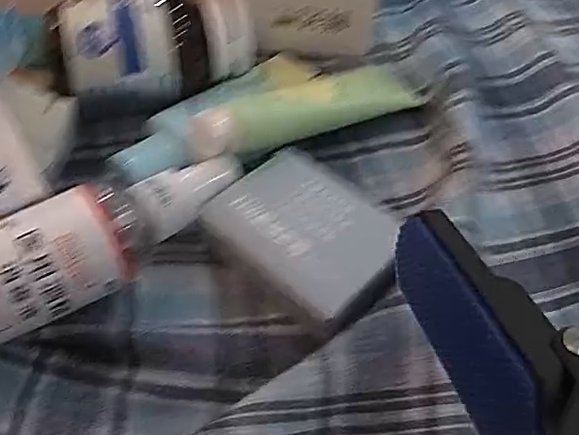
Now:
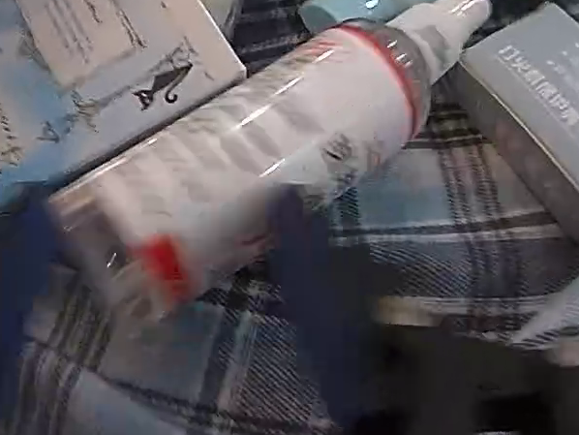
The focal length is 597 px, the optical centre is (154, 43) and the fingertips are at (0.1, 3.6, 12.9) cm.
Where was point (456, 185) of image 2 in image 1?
[221, 293]
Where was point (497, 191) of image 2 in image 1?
[255, 298]
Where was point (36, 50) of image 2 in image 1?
out of view
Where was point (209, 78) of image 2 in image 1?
[19, 196]
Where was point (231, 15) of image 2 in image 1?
[59, 152]
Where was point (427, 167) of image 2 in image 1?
[200, 278]
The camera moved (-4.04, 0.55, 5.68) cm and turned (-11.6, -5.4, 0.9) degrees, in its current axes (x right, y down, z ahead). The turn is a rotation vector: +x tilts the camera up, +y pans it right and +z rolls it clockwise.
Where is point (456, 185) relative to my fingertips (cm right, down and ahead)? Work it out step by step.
In image 1: (221, 293)
Lens distortion: too large to triangulate
Estimated depth ≈ 14.7 cm
Right of the camera ≈ 8.4 cm
Down from the camera ≈ 3.9 cm
From the fingertips = (right, down, depth) − fingertips = (8.4, 3.9, 14.7) − (0.1, 3.6, 12.9) = (8.3, 0.3, 1.8) cm
Between the fingers? no
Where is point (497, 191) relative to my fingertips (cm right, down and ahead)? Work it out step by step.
In image 1: (255, 298)
Lens distortion: too large to triangulate
Estimated depth ≈ 14.2 cm
Right of the camera ≈ 9.5 cm
Down from the camera ≈ 4.1 cm
From the fingertips = (right, down, depth) − fingertips = (9.5, 4.1, 14.2) − (0.1, 3.6, 12.9) = (9.4, 0.5, 1.3) cm
Between the fingers? no
